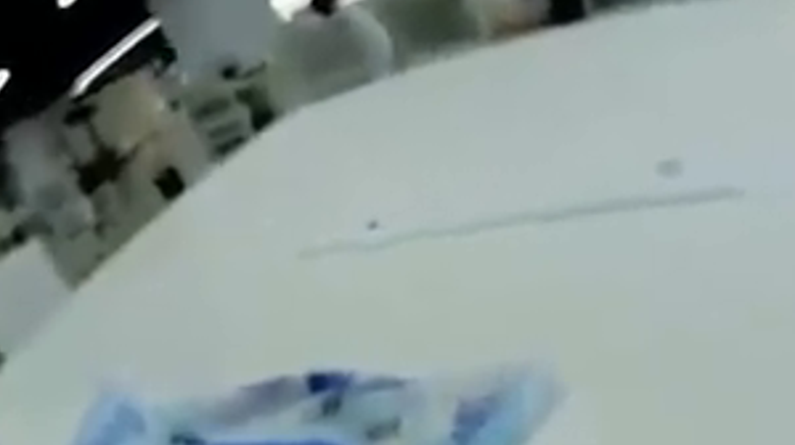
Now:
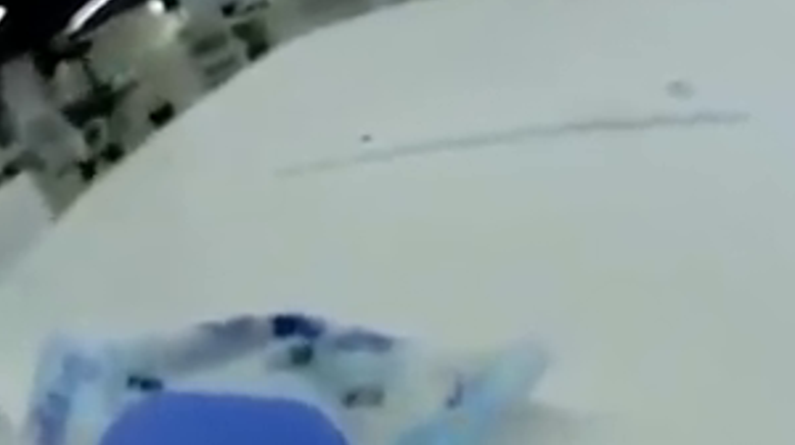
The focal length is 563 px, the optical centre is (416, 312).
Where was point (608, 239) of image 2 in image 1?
[611, 311]
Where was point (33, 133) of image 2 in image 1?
[40, 198]
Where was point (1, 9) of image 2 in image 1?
[5, 71]
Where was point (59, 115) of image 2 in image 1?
[66, 179]
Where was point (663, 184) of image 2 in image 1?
[661, 253]
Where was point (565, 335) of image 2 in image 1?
[576, 404]
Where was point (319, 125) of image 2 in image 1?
[330, 200]
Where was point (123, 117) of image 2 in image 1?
[129, 182]
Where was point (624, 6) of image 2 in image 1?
[617, 68]
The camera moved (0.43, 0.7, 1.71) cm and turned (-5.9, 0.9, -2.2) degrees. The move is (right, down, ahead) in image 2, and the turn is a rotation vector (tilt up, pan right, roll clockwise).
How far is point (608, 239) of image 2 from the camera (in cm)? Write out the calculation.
In image 1: (611, 311)
Lens distortion: too large to triangulate
Depth by eye ≈ 19.7 cm
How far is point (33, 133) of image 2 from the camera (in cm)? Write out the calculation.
In image 1: (40, 198)
Lens distortion: too large to triangulate
Depth by eye ≈ 400.0 cm
